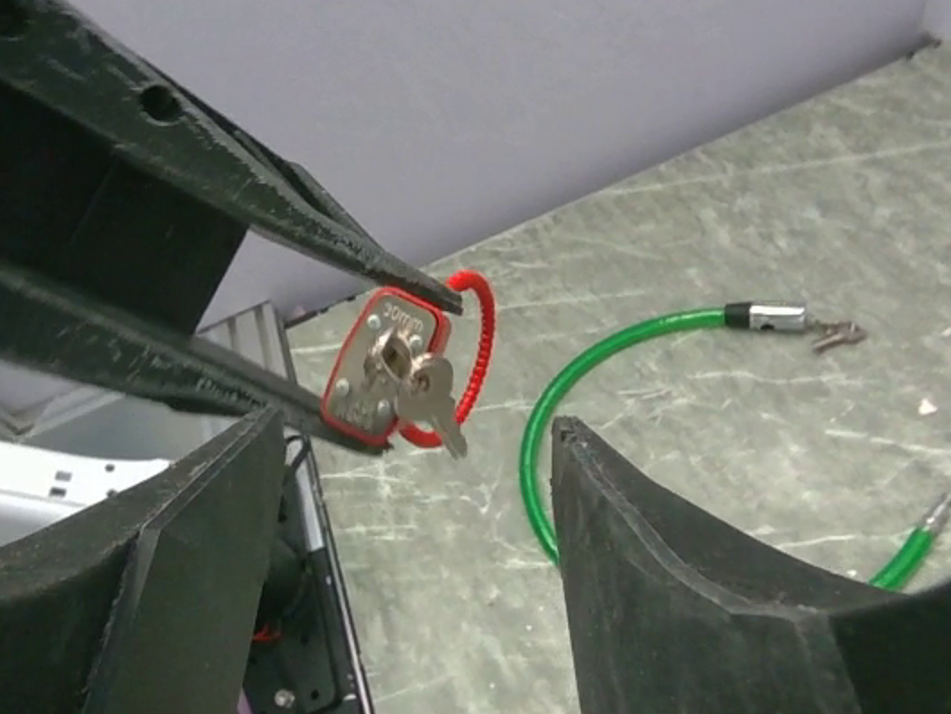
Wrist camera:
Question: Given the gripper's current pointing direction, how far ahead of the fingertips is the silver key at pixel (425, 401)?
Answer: 1.7 cm.

